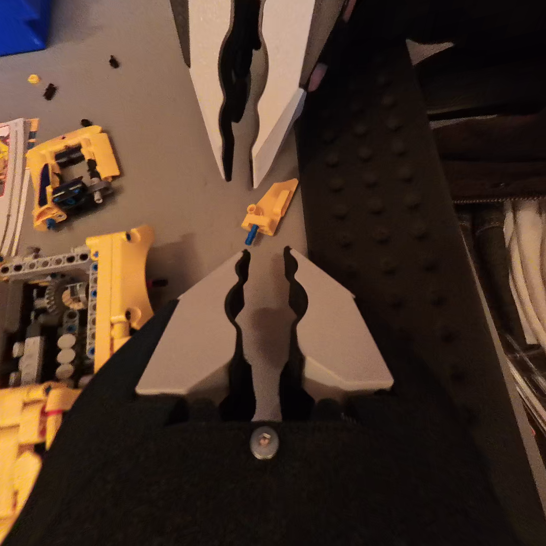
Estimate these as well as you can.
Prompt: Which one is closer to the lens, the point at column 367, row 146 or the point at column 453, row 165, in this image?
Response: point at column 367, row 146

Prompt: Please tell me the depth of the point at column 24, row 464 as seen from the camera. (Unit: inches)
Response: 3.8

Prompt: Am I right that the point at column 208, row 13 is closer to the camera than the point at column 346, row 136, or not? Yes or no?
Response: yes

